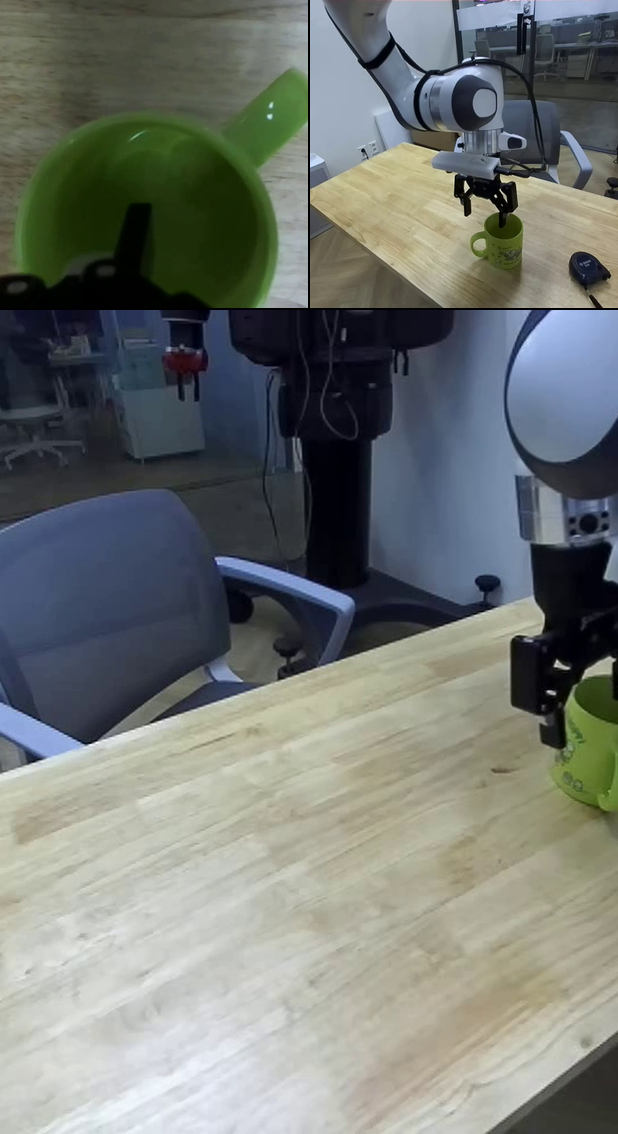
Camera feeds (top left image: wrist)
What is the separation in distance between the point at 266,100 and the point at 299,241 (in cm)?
10.1

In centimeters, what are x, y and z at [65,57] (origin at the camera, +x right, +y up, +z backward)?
(-4.4, 4.9, -25.8)

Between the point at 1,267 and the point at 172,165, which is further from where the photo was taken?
the point at 1,267

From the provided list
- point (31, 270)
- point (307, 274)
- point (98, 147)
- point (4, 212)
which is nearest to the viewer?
point (31, 270)

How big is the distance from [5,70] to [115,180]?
0.09 m

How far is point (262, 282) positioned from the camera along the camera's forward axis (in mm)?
158

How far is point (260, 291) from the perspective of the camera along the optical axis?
0.518ft

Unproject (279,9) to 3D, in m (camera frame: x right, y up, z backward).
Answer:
(0.061, 0.070, -0.239)

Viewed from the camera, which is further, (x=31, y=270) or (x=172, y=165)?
(x=172, y=165)

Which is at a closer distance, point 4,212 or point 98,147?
point 98,147

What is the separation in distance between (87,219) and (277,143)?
8.7 centimetres

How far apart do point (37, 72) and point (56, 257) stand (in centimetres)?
11.3

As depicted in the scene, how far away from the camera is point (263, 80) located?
243 millimetres

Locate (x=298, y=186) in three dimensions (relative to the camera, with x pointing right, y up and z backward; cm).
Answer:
(7.2, -1.6, -24.5)

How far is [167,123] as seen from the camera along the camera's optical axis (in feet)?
0.54

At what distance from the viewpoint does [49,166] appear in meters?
0.16

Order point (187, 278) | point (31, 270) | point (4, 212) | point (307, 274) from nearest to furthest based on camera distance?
1. point (31, 270)
2. point (187, 278)
3. point (307, 274)
4. point (4, 212)

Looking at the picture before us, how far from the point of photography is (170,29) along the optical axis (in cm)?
24.8

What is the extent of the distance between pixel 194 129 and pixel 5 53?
0.469ft

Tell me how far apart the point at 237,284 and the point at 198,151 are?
2.57 inches

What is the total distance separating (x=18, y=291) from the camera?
0.355ft

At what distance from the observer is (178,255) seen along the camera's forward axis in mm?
233

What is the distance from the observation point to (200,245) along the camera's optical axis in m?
0.23
